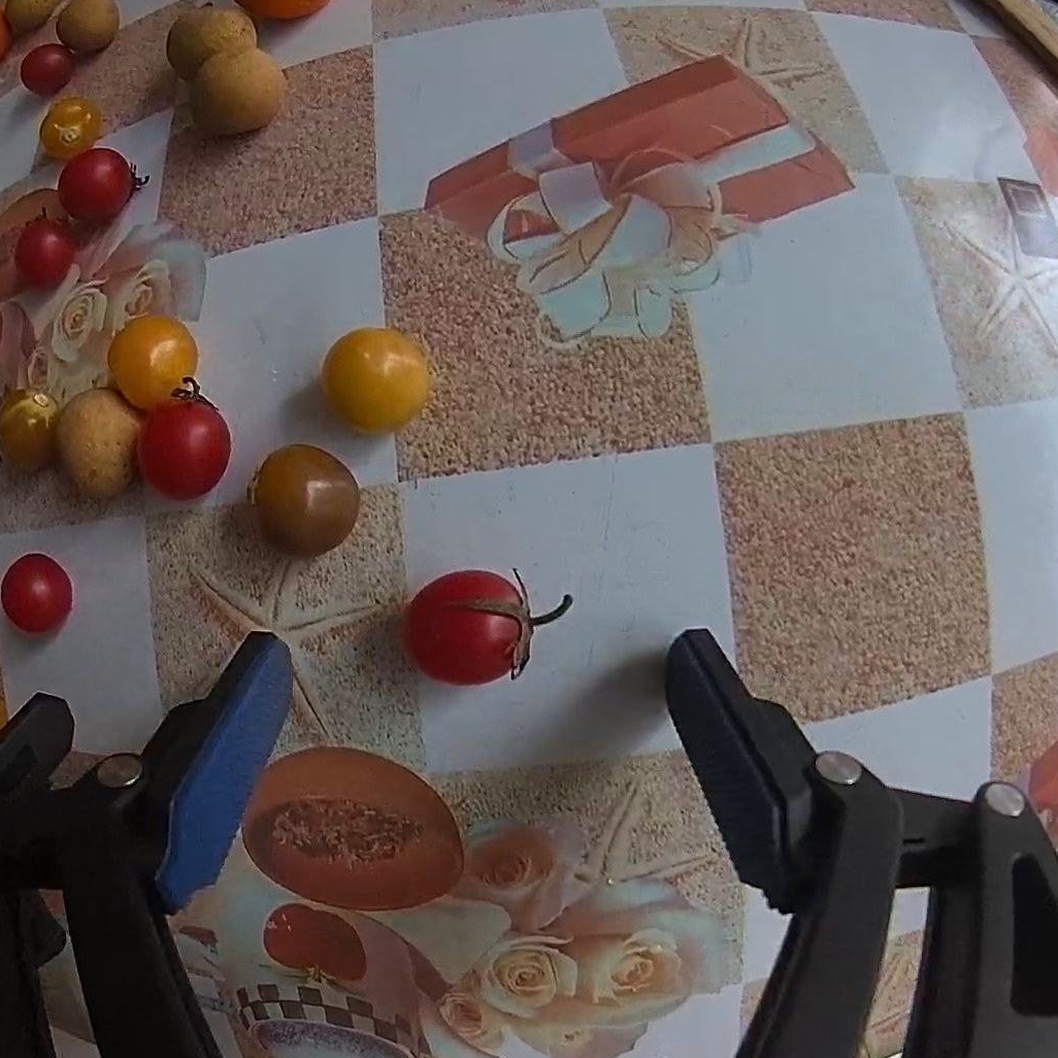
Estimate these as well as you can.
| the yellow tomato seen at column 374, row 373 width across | 2 centimeters |
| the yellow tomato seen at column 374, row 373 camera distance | 12 centimeters |
